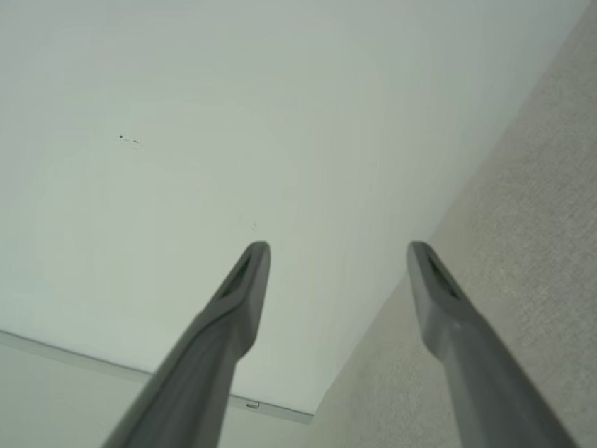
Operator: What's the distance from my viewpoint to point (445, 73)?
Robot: Roughly 48.8 cm
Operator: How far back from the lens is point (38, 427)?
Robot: Roughly 84.5 cm
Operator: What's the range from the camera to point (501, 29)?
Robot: Roughly 44.4 cm
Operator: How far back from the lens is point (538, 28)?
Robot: Roughly 43.1 cm
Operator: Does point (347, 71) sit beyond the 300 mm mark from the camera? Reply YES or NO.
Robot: YES
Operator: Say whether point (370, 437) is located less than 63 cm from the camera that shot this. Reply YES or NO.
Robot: YES
